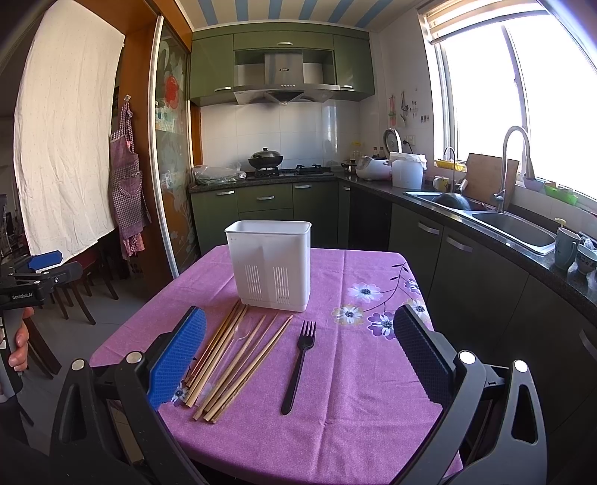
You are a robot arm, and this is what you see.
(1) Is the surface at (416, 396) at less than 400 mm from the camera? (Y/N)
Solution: Y.
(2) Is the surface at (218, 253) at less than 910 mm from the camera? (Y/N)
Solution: Y.
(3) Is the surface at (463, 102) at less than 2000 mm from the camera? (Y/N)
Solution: Y.
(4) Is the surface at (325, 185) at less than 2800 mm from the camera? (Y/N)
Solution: Y.
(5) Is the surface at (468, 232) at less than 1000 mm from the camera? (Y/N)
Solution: Y.
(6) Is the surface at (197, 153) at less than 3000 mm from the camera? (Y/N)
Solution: Y.
